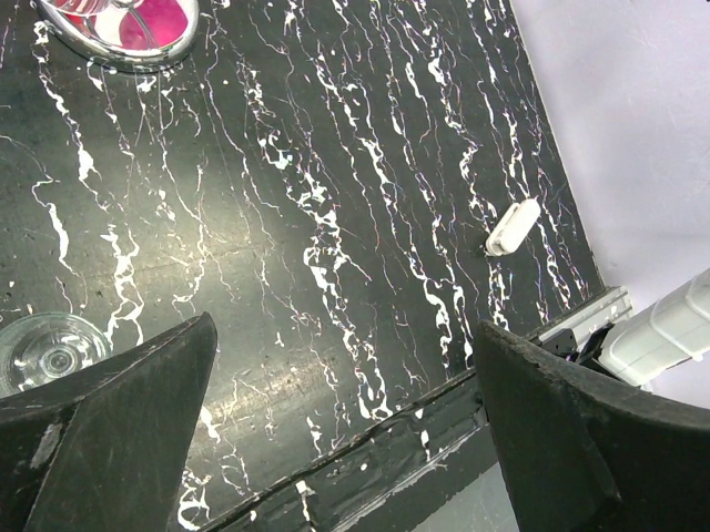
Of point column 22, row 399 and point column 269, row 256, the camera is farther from point column 269, row 256.
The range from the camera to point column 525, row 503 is 4 inches.
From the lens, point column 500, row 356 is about 5 inches away.
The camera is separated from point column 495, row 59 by 28 inches.
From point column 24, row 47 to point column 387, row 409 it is 20 inches.
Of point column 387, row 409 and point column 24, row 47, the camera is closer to point column 24, row 47.
